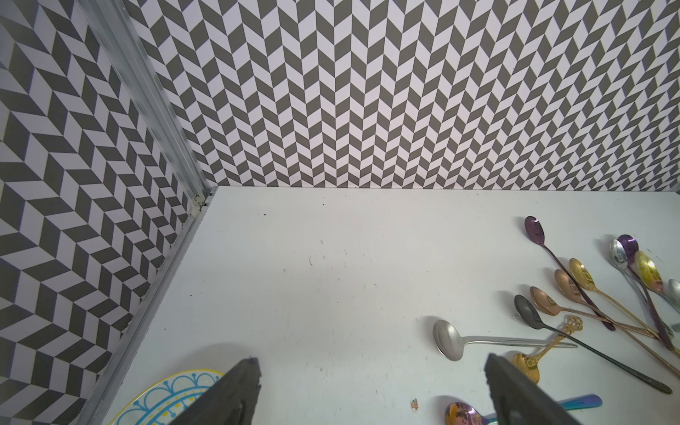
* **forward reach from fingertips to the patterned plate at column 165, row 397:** 9 cm
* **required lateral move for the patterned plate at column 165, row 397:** Left
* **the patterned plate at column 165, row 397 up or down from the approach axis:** Down
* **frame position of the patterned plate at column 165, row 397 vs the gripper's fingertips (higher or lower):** Lower
